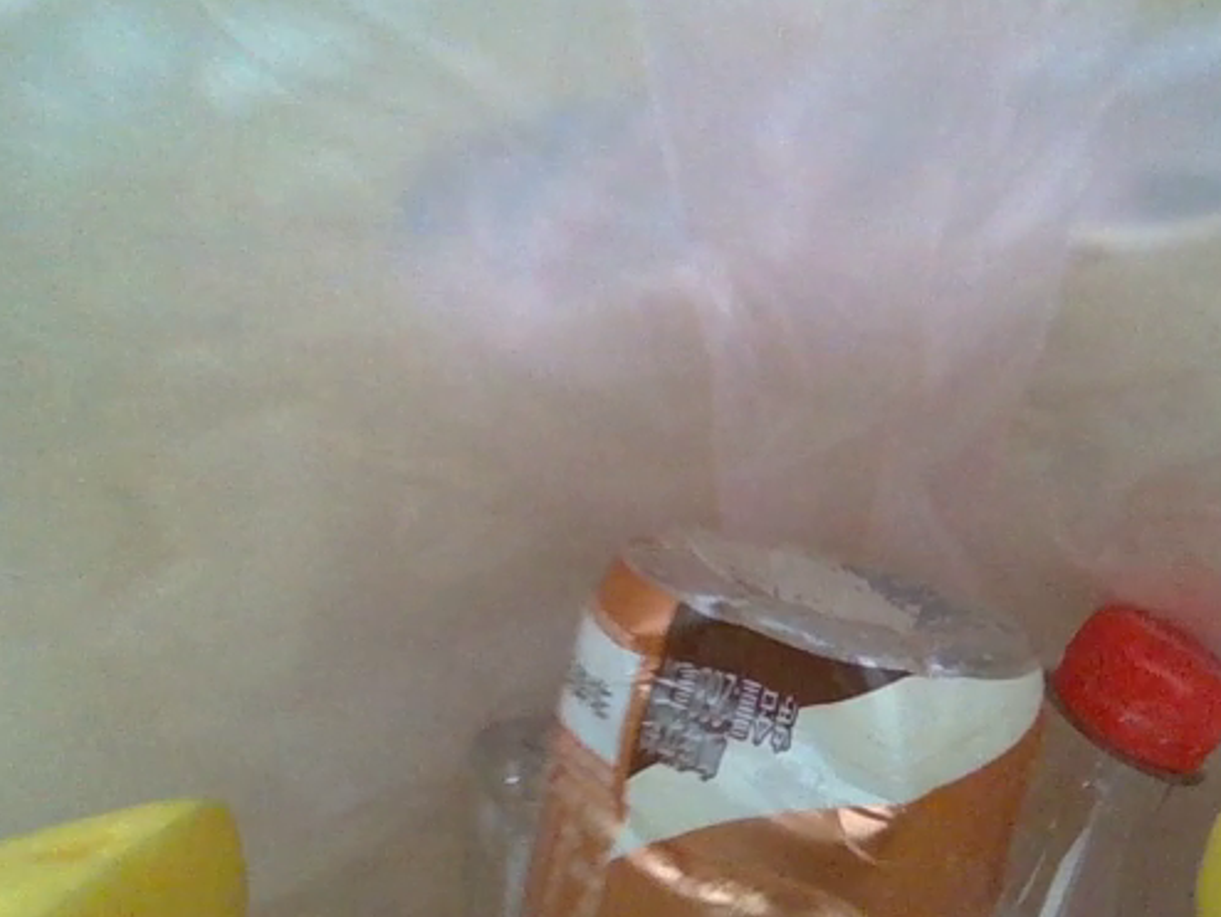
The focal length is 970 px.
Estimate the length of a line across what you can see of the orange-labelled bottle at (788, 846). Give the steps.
Real size ~ 5.6 cm
Edges: (539, 795), (999, 889)
Size in pixels = sqrt((999 - 539)**2 + (889 - 795)**2) = 470 px
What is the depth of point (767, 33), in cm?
7.2
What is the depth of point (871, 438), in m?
0.13
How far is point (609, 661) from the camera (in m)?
0.11
